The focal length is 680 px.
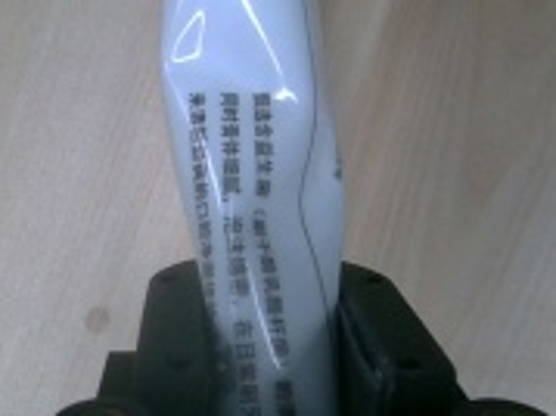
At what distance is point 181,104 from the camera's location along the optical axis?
0.251ft

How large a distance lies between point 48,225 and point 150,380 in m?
0.101

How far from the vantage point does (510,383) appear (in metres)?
0.173

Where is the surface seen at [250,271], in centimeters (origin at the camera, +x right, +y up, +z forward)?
(-0.4, -0.8, 8.0)

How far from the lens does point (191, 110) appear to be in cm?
7.6

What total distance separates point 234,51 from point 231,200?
0.054 ft

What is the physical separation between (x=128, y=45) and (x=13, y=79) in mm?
31

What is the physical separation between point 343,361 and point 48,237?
0.335 ft

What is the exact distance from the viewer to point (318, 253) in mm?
82

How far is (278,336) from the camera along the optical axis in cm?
8.3

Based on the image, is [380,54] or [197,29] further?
[380,54]

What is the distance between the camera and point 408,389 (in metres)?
0.076

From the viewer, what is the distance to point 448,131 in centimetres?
18.0

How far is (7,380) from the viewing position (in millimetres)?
159

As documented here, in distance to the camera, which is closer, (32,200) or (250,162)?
(250,162)

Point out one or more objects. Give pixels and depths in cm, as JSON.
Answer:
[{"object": "sachet", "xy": [246, 135], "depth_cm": 7.7}]

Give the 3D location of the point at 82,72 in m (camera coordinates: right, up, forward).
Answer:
(-0.050, 0.034, 0.171)
